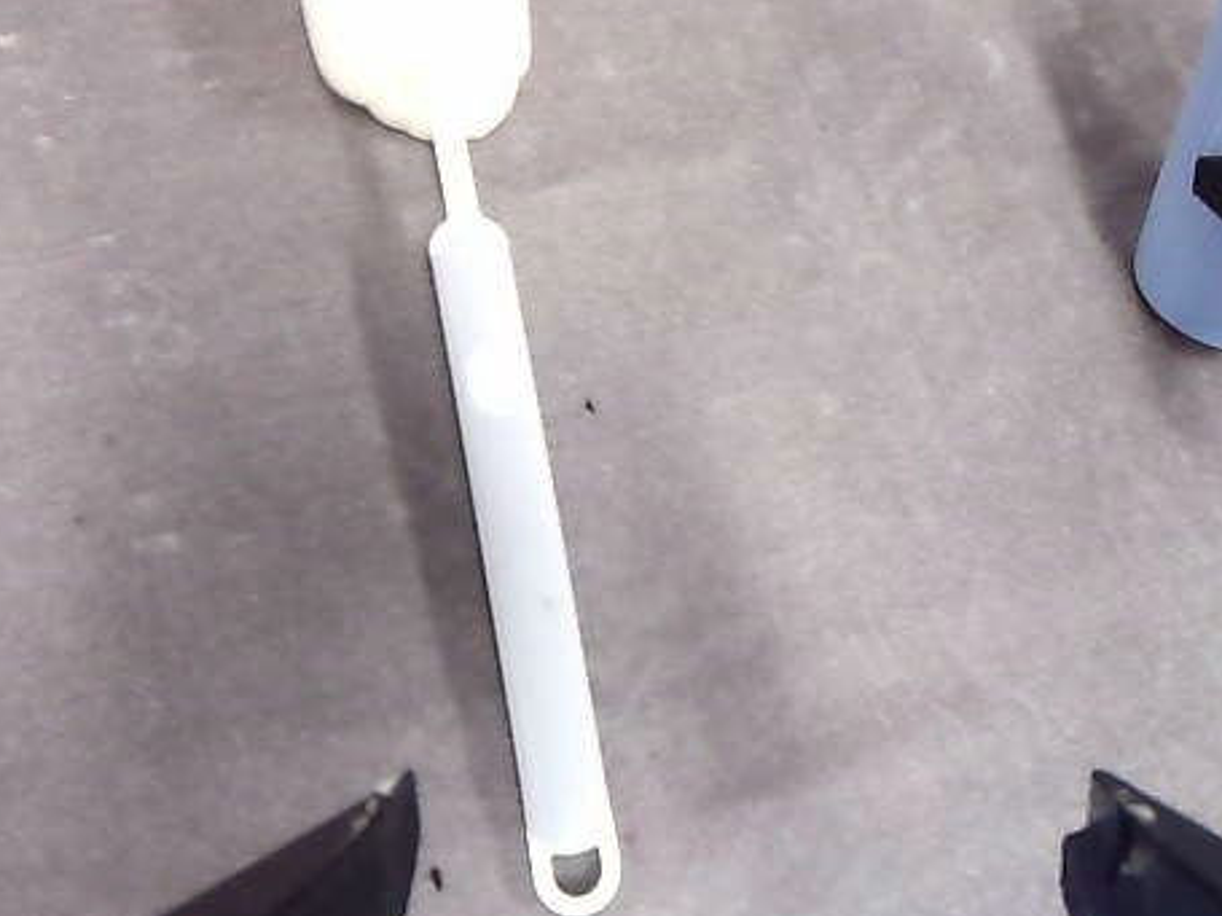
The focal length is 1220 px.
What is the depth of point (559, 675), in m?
0.270
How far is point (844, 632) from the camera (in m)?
0.311
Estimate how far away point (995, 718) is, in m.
0.314
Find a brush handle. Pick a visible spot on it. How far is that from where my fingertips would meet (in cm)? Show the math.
Where the fingertips would meet: at (750, 817), depth ≈ 13.3 cm
Brush handle: at (565, 804), depth ≈ 26.7 cm
Ahead = object depth - fingertip depth = 26.7 - 13.3 = 13.4 cm
Right of the fingertips ≈ -4.1 cm
Down from the fingertips ≈ 2.4 cm
Distance = √(ahead² + right² + down²) = √(13.4² + (-4.1)² + 2.4²) = 14.2 cm
